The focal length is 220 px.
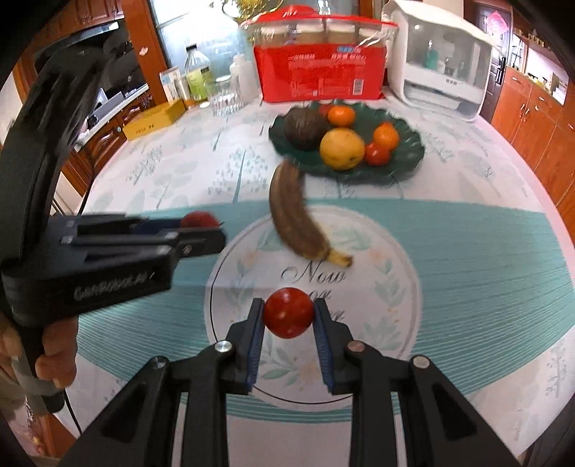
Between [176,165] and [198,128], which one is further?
[198,128]

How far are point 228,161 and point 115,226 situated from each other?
224 millimetres

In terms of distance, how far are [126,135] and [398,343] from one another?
0.770m

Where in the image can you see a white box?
[442,72]

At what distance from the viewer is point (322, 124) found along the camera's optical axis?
0.262m

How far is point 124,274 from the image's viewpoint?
66 mm

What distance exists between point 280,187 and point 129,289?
0.178 meters

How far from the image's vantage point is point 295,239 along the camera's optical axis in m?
0.192

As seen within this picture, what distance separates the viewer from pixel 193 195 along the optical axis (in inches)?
10.96

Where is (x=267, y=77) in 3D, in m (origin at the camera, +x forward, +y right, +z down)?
(0.364, -0.044, -0.360)

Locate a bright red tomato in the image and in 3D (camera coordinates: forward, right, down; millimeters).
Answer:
[288, 312], at (107, 0, 33)

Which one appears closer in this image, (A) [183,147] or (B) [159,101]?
(A) [183,147]

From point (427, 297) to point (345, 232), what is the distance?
0.107 m

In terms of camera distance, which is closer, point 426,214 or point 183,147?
point 426,214

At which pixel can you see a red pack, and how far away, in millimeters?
(318,77), 362 millimeters

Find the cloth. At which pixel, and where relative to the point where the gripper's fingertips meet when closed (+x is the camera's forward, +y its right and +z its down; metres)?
(467,244), offset (0.066, 0.209, -0.039)

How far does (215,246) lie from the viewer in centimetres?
14.9

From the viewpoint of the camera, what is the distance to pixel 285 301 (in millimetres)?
110

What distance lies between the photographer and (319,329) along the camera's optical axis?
9.9 centimetres

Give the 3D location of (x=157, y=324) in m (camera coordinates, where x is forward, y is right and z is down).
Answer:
(0.186, -0.134, 0.079)

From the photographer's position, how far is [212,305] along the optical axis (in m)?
0.193
